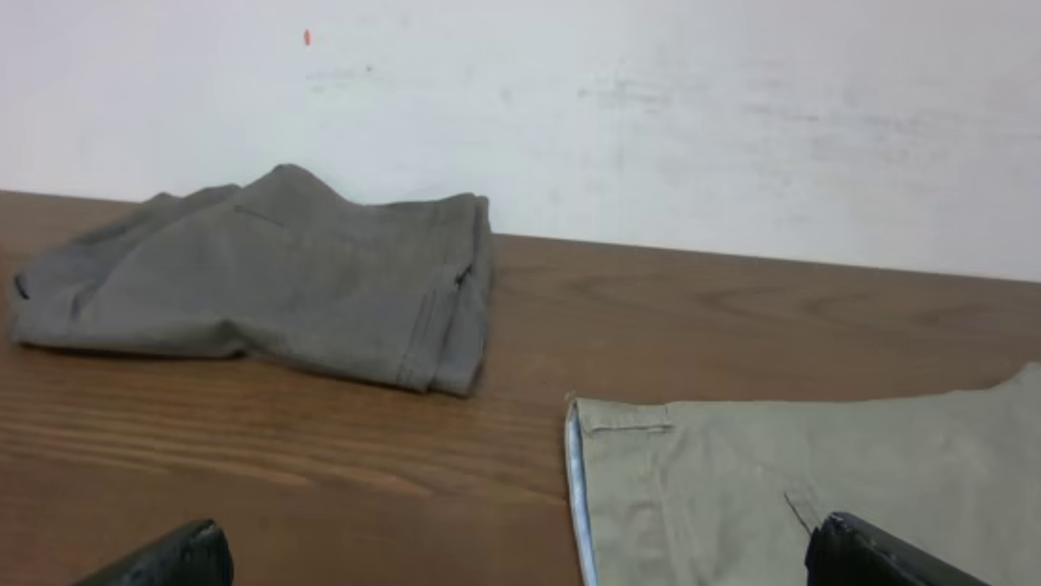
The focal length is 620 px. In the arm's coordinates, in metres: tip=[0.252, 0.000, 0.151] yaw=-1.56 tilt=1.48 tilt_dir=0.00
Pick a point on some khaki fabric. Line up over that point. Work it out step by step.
Khaki fabric: pixel (975, 470)
Going straight down, the gripper lands: below the image
Offset right in the image ≈ 0.294 m
Offset up in the image ≈ 0.207 m
Image right, in the arm's axes = (cos(yaw), sin(yaw)) = (cos(-1.56), sin(-1.56)) = (0.011, -1.000)
Image up, in the arm's axes = (-sin(yaw), cos(yaw)) = (1.000, 0.011)
Move = offset right · image right + offset up · image up = 0.294 · (0.011, -1.000) + 0.207 · (1.000, 0.011) = (0.210, -0.292) m
New position = tip + move = (0.252, 0.000) + (0.210, -0.292) = (0.462, -0.292) m
Length of the move = √(0.210² + (-0.292)²) = 0.360 m
Lined up to begin with (within 0.02 m)? 0.360 ≥ 0.02, so no
